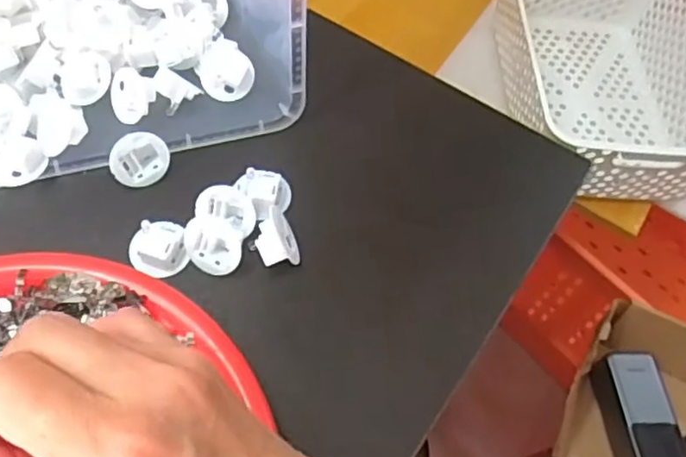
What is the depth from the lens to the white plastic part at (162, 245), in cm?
34.1
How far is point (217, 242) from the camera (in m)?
0.33
